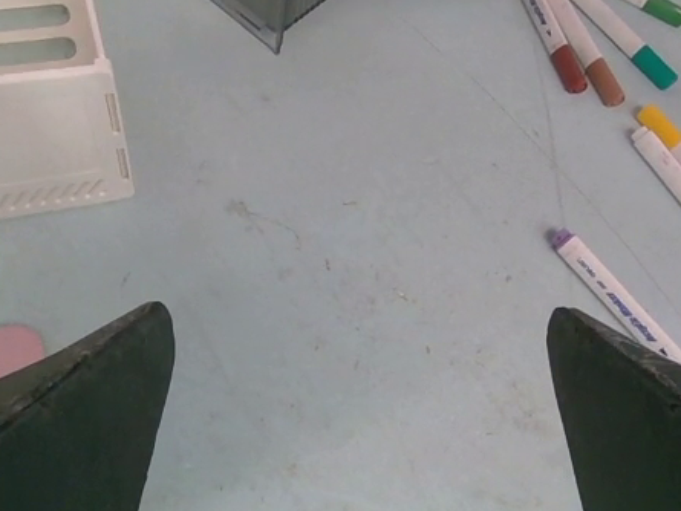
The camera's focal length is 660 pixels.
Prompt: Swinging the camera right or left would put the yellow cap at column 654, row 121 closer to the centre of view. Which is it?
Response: Right

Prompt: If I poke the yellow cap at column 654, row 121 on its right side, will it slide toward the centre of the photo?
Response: Yes

